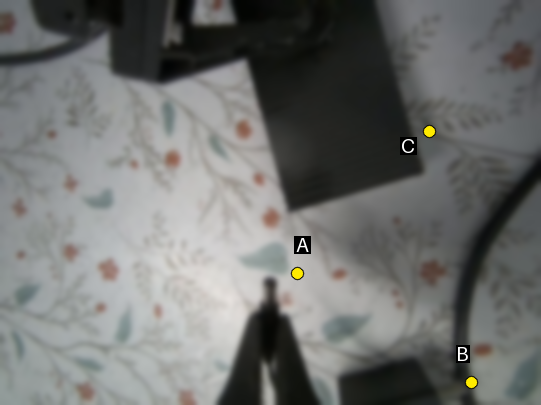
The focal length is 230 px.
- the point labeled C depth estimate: 126 mm
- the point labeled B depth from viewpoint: 130 mm
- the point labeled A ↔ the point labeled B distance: 110 mm
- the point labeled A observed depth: 145 mm
